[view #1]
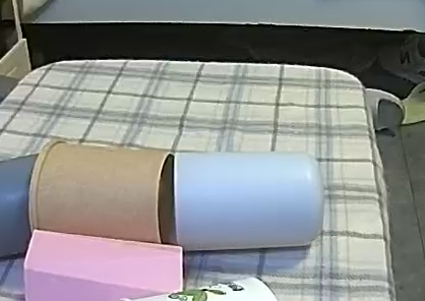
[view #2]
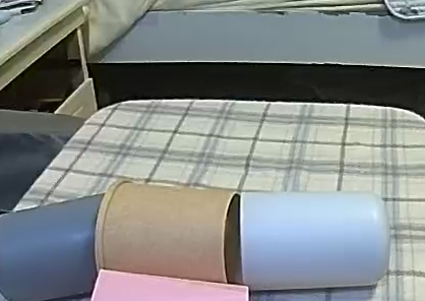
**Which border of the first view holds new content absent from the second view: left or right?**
right

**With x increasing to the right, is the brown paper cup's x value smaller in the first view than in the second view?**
yes

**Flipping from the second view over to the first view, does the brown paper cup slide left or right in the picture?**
left

